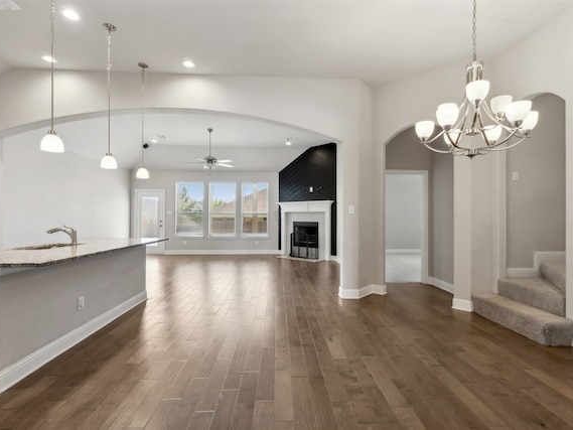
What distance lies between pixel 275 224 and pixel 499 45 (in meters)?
7.42

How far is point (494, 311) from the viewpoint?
361 centimetres

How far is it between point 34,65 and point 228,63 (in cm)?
275

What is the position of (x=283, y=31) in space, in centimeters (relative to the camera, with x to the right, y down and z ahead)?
(-3, -210, 353)

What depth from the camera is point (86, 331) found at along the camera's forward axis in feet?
10.5

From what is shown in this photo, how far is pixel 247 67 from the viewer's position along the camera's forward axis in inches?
174

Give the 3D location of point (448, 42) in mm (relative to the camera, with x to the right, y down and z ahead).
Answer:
(1963, -2083, 3695)

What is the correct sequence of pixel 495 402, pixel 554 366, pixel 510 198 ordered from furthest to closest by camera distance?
pixel 510 198
pixel 554 366
pixel 495 402

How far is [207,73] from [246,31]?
126 cm

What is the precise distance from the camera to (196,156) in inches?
370

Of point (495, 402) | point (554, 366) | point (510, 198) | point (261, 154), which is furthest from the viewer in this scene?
point (261, 154)

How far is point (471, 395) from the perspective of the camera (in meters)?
2.16

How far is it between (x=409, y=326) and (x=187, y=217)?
8.24 m

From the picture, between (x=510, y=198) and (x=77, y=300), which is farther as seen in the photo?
(x=510, y=198)

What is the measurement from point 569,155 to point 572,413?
239cm

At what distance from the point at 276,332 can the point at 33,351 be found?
212 centimetres

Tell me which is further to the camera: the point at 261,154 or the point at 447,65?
the point at 261,154

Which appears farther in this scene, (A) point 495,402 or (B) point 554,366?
(B) point 554,366

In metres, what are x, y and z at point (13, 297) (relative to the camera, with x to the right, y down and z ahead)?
(-2.07, 0.63, 2.37)

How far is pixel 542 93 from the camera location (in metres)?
3.40

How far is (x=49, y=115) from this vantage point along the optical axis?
4490 mm

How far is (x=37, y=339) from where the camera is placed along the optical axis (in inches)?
103

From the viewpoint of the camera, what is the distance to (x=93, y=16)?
3.31 m
